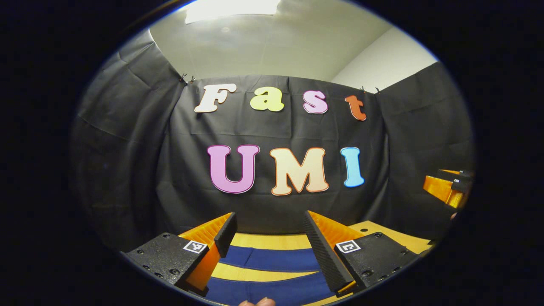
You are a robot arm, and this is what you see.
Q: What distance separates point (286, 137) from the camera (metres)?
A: 0.806 m
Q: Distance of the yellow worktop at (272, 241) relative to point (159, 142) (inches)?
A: 41.4 in
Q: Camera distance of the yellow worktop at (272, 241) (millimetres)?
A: 649 mm
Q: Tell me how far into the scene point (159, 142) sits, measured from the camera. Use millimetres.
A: 719 mm
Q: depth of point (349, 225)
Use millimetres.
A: 769 mm
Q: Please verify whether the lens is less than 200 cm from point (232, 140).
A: yep
